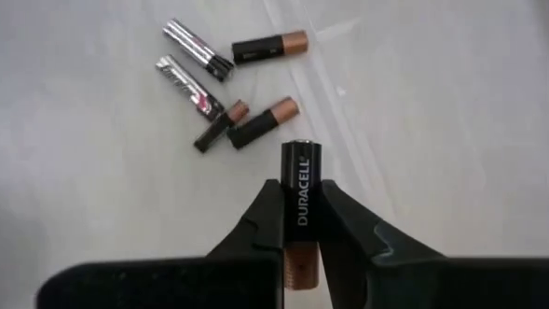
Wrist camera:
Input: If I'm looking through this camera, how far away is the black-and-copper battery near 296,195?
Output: roughly 9.5 cm
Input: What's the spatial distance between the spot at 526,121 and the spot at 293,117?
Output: roughly 17.6 cm
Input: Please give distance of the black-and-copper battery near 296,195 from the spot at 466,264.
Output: roughly 6.1 cm
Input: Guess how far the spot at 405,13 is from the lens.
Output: roughly 21.1 cm
